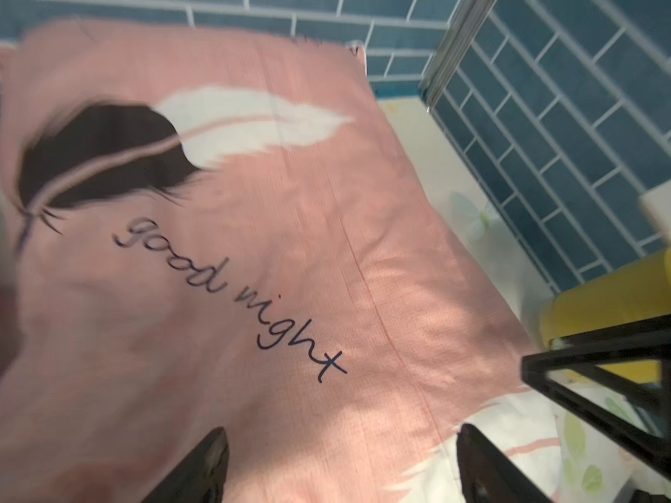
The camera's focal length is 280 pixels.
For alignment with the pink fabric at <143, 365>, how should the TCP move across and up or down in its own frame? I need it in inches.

left by 4.5 in, down by 1.2 in

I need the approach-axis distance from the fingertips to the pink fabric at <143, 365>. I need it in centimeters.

about 5.6 cm

